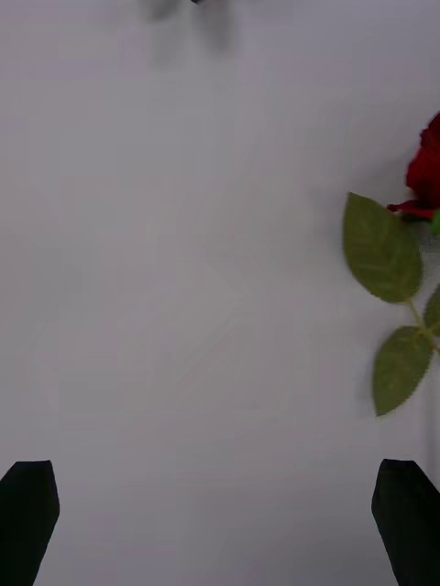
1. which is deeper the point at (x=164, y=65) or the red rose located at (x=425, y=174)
point at (x=164, y=65)
